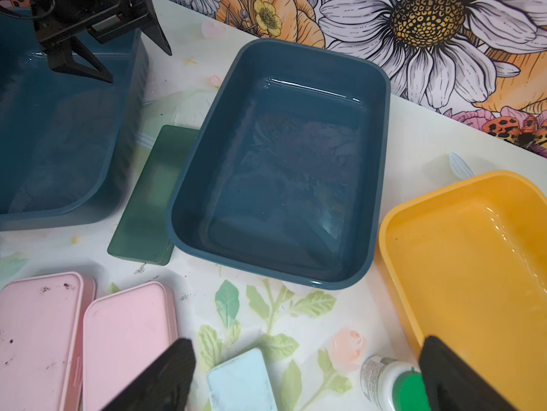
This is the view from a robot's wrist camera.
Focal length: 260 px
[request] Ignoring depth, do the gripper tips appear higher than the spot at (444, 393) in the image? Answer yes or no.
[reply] yes
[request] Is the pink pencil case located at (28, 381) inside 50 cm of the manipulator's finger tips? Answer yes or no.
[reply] yes
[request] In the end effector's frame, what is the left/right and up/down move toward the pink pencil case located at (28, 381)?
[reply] 27.7 cm left; 17.4 cm down
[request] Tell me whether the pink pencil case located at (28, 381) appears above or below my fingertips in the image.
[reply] below
